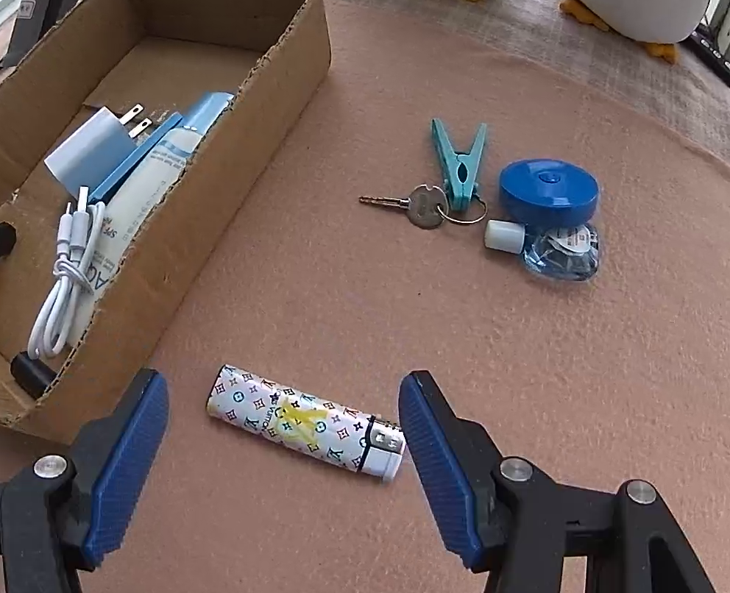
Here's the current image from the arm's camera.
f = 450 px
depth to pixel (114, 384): 16.2 cm.
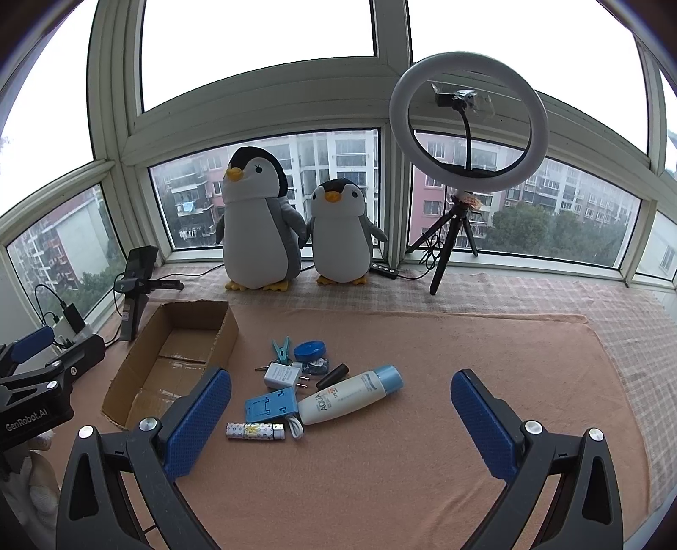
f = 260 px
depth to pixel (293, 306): 50.3 cm.
